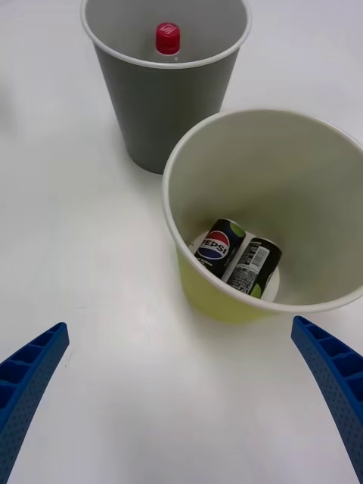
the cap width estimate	0.029 m
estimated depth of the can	0.394 m
